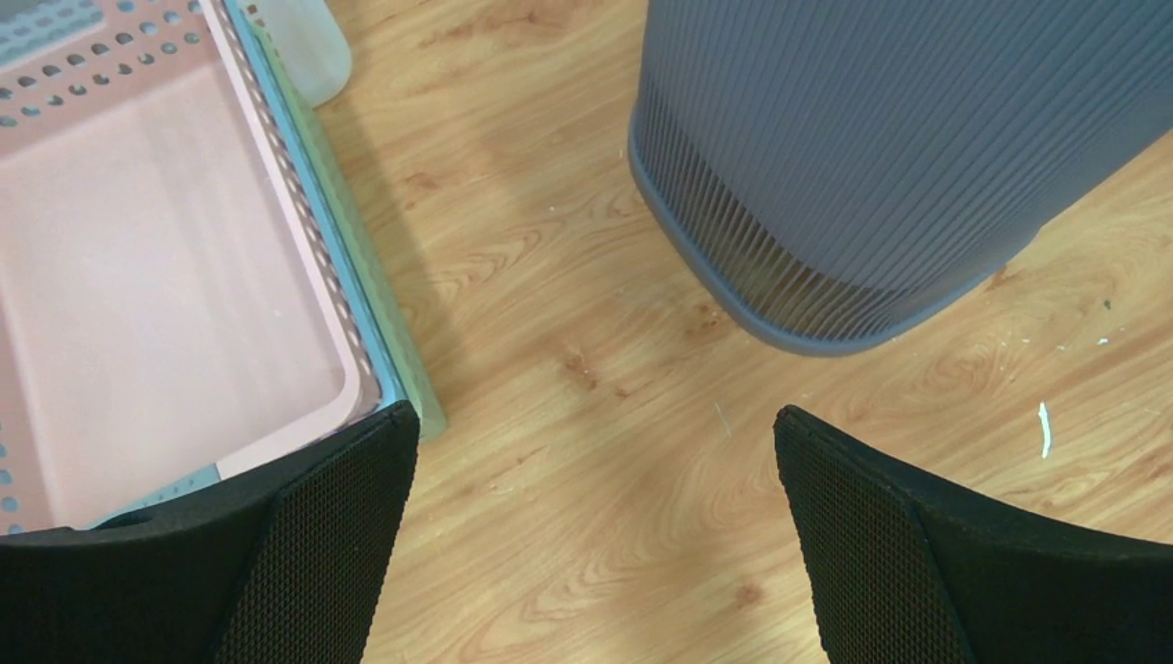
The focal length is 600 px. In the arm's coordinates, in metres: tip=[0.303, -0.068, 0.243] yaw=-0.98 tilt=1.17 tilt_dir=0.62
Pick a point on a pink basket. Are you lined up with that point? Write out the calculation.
Pink basket: at (184, 363)
Where the gripper would land if it went straight down: (628, 478)
Gap right in the picture ≈ -0.245 m
Gap up in the picture ≈ 0.055 m
Picture right, in the arm's axes = (cos(yaw), sin(yaw)) = (cos(-0.98), sin(-0.98)) = (0.557, -0.830)
Picture up, in the arm's axes = (-sin(yaw), cos(yaw)) = (0.830, 0.557)
Move = gap right · picture right + gap up · picture up = -0.245 · (0.557, -0.830) + 0.055 · (0.830, 0.557) = (-0.091, 0.234) m
Goal = tip + move = (0.303, -0.068) + (-0.091, 0.234) = (0.212, 0.166) m
Distance to move = √((-0.091)² + 0.234²) = 0.251 m
Lined up (within 0.02 m)? 0.251 ≥ 0.02, so no
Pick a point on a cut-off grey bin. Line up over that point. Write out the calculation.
Cut-off grey bin: at (869, 137)
Where the gripper would land if it went straight down: (628, 478)
Gap right in the picture ≈ 0.096 m
Gap up in the picture ≈ 0.110 m
Picture right, in the arm's axes = (cos(yaw), sin(yaw)) = (cos(-0.98), sin(-0.98)) = (0.557, -0.830)
Picture up, in the arm's axes = (-sin(yaw), cos(yaw)) = (0.830, 0.557)
Move = gap right · picture right + gap up · picture up = 0.096 · (0.557, -0.830) + 0.110 · (0.830, 0.557) = (0.145, -0.018) m
Goal = tip + move = (0.303, -0.068) + (0.145, -0.018) = (0.448, -0.086) m
Distance to move = √(0.145² + (-0.018)²) = 0.146 m
Lined up to begin with (within 0.02 m)? 0.146 ≥ 0.02, so no
